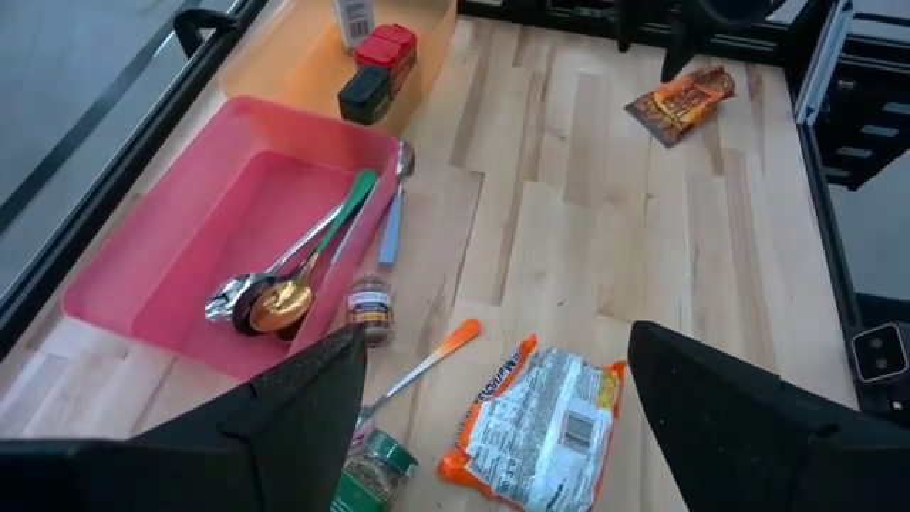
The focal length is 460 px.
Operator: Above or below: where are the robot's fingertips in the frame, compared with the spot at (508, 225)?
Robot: below
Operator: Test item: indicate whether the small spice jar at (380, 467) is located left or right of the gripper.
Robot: left
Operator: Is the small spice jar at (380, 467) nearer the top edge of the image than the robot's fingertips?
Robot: no
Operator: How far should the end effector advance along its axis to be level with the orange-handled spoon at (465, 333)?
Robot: 26.8 cm
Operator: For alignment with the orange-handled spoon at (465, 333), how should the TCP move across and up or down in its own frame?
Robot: left 0.5 cm and down 14.6 cm
